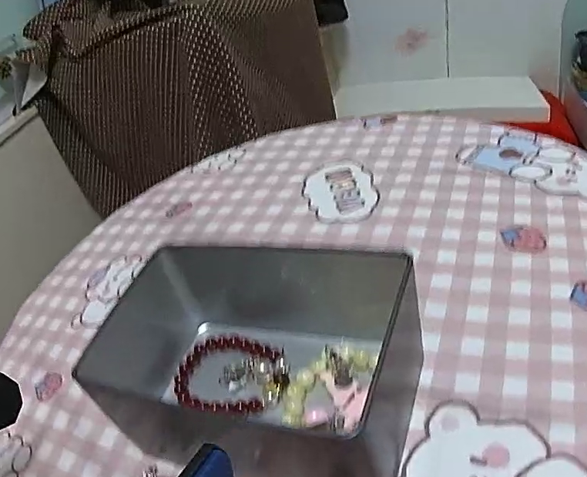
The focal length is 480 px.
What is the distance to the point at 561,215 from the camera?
302 millimetres

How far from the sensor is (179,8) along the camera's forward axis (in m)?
0.80

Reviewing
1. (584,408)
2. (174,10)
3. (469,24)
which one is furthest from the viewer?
(469,24)

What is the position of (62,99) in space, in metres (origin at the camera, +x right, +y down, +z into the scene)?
(-0.521, -0.317, 0.933)

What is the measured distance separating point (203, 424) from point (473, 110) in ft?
4.13

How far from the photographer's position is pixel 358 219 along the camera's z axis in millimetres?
354

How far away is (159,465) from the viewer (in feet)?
0.75

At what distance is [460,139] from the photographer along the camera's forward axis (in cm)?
42.0

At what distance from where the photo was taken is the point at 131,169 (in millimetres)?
1022

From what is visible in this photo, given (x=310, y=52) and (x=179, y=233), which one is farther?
(x=310, y=52)

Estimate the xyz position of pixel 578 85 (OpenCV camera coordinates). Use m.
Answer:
(0.802, -0.492, 1.183)

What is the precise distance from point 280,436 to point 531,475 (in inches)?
4.43

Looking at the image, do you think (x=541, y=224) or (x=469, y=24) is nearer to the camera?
(x=541, y=224)

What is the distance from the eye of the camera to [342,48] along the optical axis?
58.83 inches

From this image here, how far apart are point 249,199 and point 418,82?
4.022ft

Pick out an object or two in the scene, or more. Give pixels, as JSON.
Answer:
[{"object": "red bead bracelet", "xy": [220, 382]}, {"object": "pale bead bracelet", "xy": [338, 375]}]

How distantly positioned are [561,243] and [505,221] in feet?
0.14

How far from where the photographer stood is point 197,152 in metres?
0.90
